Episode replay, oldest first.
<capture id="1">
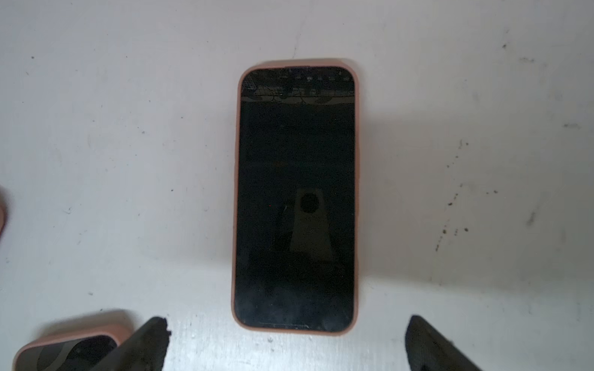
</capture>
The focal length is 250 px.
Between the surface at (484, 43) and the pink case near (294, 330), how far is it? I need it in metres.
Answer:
0.202 meters.
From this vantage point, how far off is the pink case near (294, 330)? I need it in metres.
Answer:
0.145 meters.
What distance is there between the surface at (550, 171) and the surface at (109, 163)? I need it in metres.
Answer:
0.276 meters.
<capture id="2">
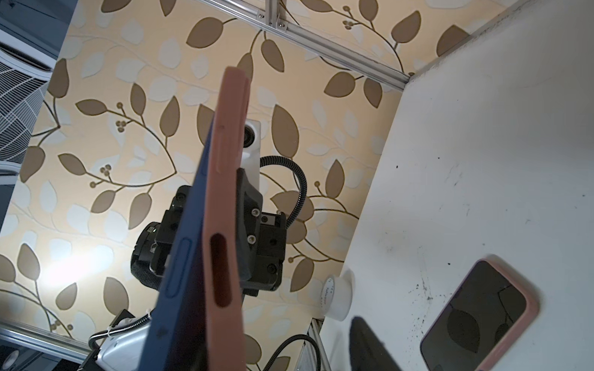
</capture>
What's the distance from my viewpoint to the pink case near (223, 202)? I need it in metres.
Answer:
0.086 meters.
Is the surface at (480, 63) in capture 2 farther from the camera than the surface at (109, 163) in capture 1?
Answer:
Yes.
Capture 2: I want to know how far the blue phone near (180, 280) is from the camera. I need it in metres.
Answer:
0.073 meters.
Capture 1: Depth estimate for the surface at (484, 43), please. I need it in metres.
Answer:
0.165 meters.
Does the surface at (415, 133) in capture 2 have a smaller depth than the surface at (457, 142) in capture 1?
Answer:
No.
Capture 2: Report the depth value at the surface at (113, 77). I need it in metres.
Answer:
0.699 meters.
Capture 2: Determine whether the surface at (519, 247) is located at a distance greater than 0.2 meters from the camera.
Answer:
Yes.
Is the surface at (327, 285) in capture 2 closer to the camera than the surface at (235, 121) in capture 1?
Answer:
No.
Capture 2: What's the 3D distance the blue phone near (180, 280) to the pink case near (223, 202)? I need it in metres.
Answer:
0.026 meters.
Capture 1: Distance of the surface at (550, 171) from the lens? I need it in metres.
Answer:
0.157 meters.
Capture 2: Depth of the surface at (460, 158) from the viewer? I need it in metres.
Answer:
0.417 meters.
